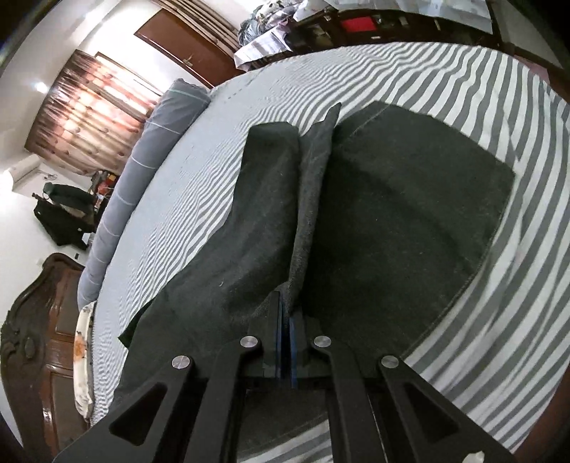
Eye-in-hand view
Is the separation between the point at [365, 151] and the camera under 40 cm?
yep

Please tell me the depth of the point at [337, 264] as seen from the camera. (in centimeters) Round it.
It's 14 cm away.

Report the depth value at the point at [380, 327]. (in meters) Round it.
Looks like 0.11 m.

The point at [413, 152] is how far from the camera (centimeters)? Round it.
Close to 14 cm.

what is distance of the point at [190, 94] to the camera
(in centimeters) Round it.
Roughly 78 cm from the viewpoint.

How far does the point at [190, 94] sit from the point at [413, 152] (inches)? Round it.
Around 41 in, point to point.

